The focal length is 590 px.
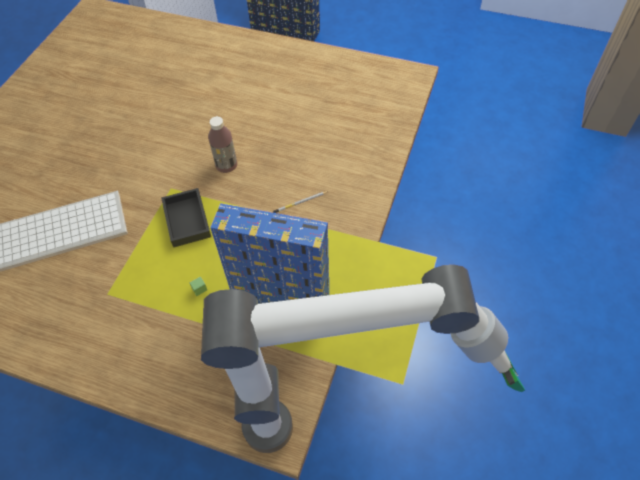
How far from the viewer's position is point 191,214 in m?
1.398

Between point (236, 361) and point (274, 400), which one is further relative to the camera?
point (274, 400)

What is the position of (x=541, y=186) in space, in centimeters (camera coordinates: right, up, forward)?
(84.8, 20.5, 224.4)

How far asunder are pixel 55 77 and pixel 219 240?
98.0 cm

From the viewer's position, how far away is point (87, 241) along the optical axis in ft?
4.425

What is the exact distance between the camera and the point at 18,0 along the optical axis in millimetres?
3004

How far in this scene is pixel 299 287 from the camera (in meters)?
1.131

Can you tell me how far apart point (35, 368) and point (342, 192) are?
30.48 inches

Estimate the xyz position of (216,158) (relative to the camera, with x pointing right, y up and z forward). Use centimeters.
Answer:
(-25.3, 19.9, 143.2)

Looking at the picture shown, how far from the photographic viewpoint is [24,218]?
139.0 centimetres

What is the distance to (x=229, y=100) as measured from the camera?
63.65 inches

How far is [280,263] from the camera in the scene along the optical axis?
3.516 feet

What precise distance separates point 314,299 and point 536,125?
195.1 cm

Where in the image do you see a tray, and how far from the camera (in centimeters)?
(185, 217), 139.3 centimeters

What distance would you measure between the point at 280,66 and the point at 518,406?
1.237 metres

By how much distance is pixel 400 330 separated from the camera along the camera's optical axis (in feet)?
4.001

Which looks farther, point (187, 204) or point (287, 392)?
point (187, 204)

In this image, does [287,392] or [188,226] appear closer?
[287,392]
